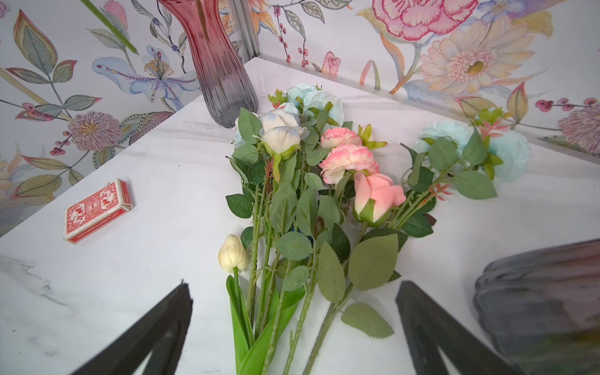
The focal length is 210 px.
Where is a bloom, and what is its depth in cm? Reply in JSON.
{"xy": [411, 18], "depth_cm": 34.6}
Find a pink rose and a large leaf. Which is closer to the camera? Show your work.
Pink rose: pixel (348, 157), depth ≈ 26.1 cm
Large leaf: pixel (361, 317), depth ≈ 21.6 cm
Depths: 21.6 < 26.1
Answer: large leaf
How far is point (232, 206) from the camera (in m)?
0.274
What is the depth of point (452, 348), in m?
0.064
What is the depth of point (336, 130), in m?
0.302
